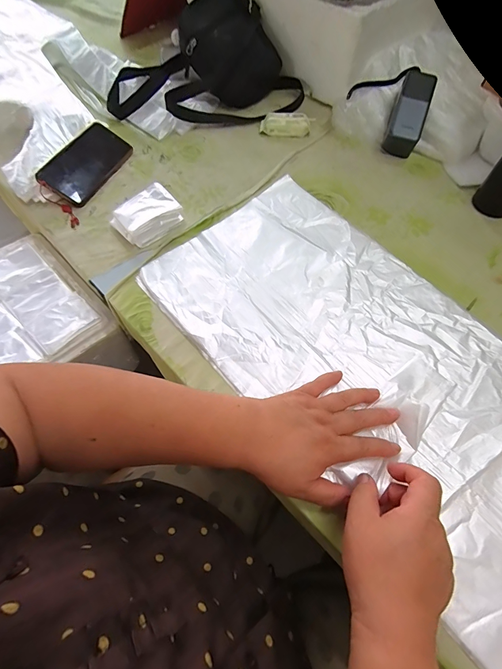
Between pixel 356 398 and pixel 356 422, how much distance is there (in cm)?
2.9

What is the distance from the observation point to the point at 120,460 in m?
0.284

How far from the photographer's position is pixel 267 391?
0.385 m

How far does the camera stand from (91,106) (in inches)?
25.85

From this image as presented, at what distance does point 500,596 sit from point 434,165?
62.4 cm

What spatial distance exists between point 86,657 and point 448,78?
911mm

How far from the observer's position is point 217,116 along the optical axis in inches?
25.28

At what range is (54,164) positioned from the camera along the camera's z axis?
1.752ft

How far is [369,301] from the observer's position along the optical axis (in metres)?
0.446

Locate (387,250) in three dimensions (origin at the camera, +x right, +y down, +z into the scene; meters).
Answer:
(0.204, -0.125, 0.492)

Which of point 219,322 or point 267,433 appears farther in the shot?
point 219,322

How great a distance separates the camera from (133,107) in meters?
0.626

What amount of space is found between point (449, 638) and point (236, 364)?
0.321 m

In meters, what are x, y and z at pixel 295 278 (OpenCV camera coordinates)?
(0.063, -0.078, 0.464)

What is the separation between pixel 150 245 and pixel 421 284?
0.397 m

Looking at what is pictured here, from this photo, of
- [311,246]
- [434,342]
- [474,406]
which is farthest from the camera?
[311,246]

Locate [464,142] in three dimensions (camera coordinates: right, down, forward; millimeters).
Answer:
(378, -340, 584)

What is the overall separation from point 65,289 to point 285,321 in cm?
34.5

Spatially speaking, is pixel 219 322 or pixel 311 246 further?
pixel 311 246

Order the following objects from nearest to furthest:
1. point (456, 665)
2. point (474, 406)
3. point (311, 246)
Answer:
1. point (456, 665)
2. point (474, 406)
3. point (311, 246)

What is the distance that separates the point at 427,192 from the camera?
55.0 centimetres

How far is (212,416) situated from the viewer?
11.72 inches

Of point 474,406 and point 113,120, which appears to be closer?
point 474,406
